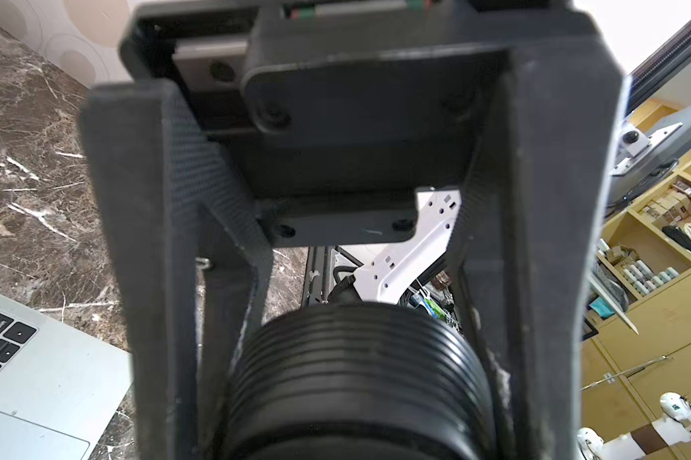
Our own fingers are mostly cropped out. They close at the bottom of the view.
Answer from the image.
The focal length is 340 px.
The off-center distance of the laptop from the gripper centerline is 28.4 cm left.
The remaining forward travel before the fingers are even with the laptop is 13.3 cm.
